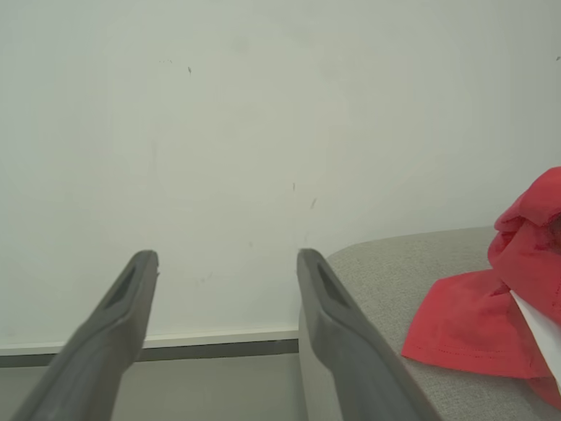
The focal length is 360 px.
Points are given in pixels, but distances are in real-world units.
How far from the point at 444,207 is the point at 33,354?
0.912 meters

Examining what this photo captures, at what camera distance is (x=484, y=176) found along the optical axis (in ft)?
2.037

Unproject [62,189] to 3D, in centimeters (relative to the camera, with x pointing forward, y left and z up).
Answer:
(59.7, 39.6, 3.8)

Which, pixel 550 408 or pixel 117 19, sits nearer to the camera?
pixel 550 408

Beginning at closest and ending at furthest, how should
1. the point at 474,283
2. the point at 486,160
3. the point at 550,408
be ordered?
the point at 550,408
the point at 474,283
the point at 486,160

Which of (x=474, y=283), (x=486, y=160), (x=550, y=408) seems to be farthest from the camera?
(x=486, y=160)

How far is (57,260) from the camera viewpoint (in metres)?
0.651

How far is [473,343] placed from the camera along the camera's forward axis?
27.9 cm

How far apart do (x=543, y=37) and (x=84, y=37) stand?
67.8cm

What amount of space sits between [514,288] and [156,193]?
524 mm

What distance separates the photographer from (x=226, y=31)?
0.521m

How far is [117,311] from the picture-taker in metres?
0.079

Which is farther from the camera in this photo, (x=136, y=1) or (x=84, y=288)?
(x=84, y=288)

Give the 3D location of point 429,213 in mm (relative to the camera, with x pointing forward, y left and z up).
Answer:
(643, -256, -6)

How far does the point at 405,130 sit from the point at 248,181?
0.264 meters

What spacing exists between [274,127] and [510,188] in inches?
16.08

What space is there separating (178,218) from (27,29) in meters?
0.382

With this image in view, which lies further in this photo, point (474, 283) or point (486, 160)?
point (486, 160)

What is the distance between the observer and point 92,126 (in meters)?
0.559

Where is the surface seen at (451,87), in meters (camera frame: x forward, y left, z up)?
(0.567, -0.256, 0.186)

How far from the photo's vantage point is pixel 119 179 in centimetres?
59.5

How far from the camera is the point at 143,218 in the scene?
624mm

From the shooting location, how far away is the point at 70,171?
0.586 metres
